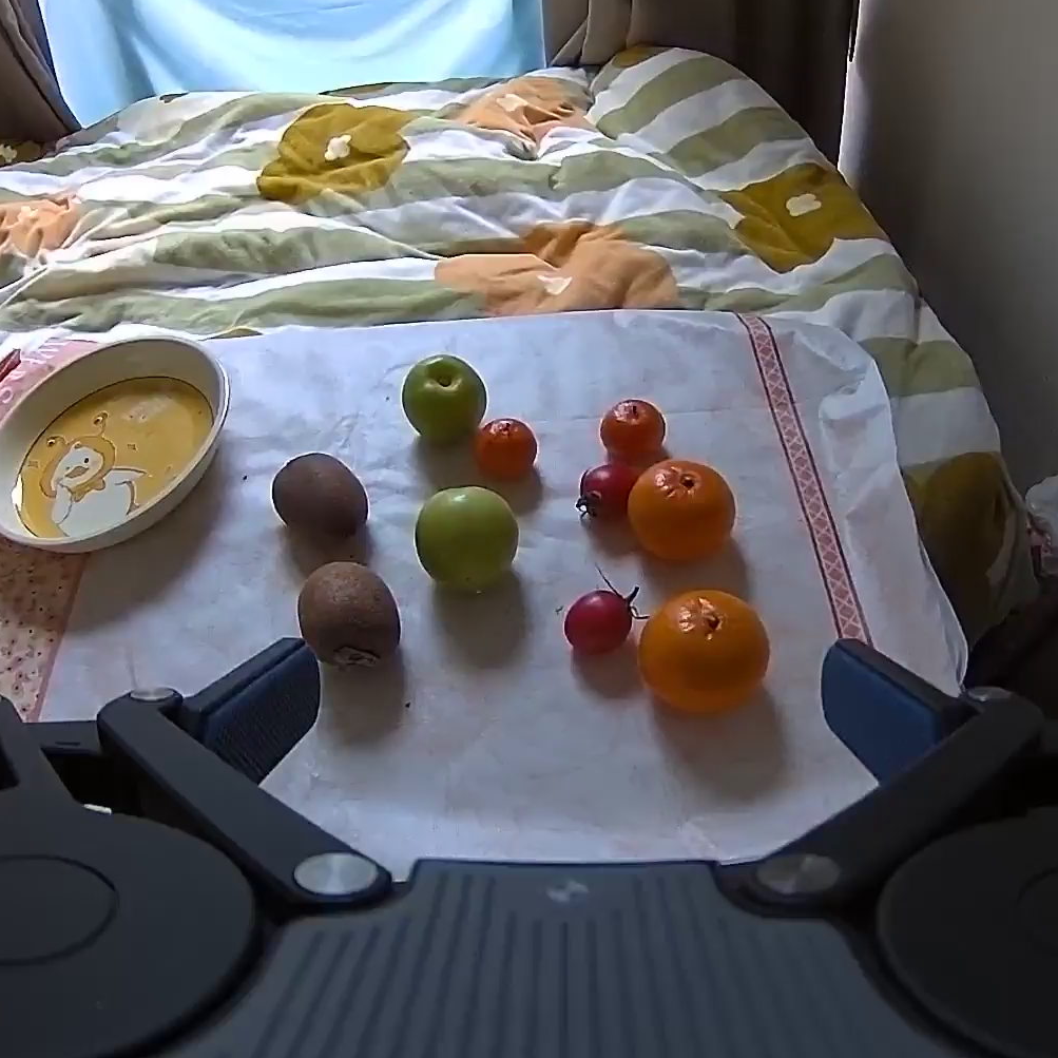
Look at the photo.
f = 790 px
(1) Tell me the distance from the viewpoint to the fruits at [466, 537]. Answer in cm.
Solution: The depth is 40.3 cm.
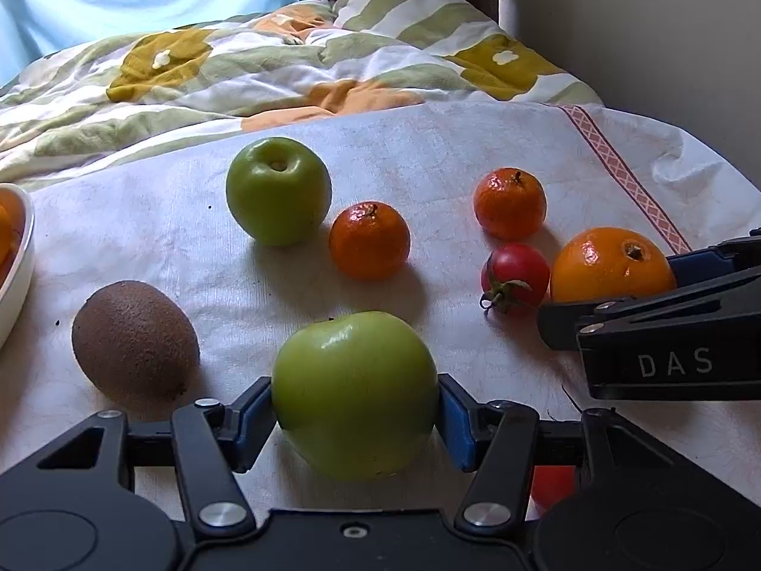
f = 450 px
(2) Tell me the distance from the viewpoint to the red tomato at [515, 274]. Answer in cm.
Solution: The depth is 18.2 cm.
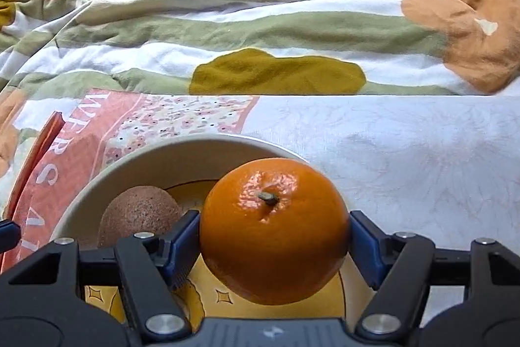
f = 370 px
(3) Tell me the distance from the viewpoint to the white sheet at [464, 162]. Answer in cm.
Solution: The depth is 21.7 cm.
